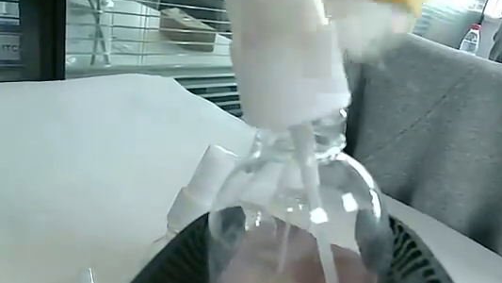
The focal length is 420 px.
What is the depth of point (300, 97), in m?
0.090
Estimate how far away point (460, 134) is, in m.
0.463
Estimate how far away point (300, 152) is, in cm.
9.6
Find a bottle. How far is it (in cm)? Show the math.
Position in the image: (270, 236)
Opposite edges: (209, 255), (391, 241)
Span in the image = √((391 - 209)² + (255 - 241)²) = 183 px
Physical span ≈ 4.5 cm
Distance from the camera = focal length × physical span / span in the image = 420 × 4.5 / 183 = 10.3 cm
